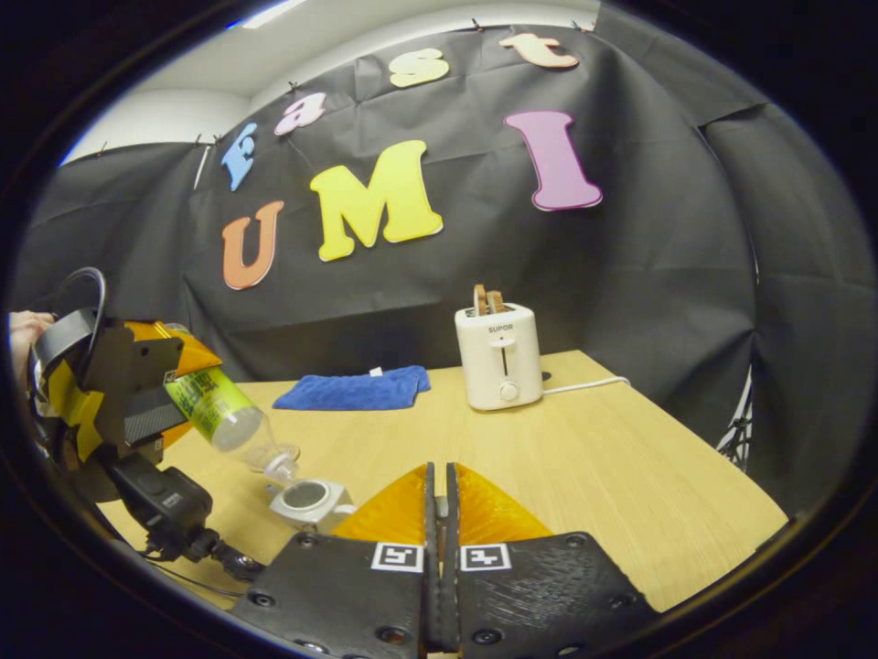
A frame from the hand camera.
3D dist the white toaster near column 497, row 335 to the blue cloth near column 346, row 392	14.8 in
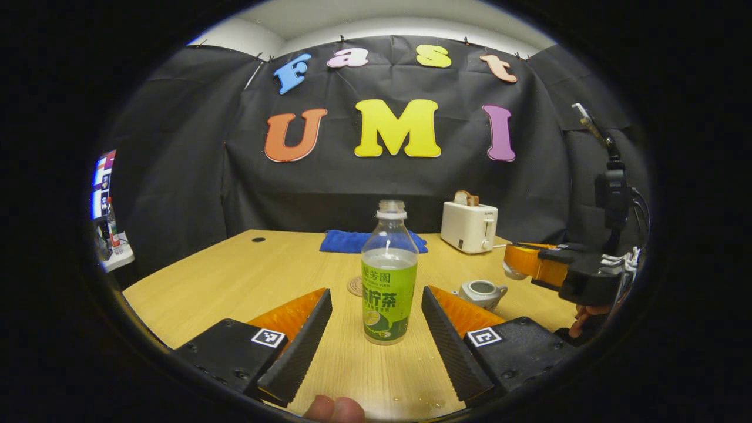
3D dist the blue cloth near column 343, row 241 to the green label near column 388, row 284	17.2 in
